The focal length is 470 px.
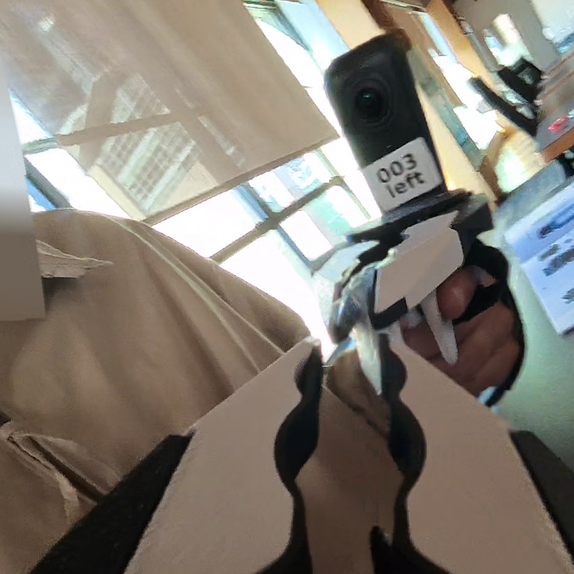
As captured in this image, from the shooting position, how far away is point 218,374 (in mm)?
366

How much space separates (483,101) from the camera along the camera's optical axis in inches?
60.28

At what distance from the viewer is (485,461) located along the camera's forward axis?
3.05 inches

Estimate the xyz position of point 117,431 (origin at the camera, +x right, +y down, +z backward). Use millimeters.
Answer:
(-108, 97, -310)

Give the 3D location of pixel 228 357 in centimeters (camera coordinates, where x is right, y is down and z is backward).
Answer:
(-4.4, 5.9, -37.4)

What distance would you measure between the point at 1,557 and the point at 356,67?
11.84 inches

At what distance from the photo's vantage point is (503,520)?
65mm

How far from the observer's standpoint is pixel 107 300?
0.38 m

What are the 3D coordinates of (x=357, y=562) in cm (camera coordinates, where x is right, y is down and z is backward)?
(4.7, 18.6, -28.2)

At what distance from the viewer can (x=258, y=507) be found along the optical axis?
0.241ft

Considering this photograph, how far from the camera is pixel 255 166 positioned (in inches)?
115.79

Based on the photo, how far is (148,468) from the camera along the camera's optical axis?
0.281 ft

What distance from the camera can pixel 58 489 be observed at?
10.50 inches

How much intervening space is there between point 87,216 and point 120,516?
388 millimetres
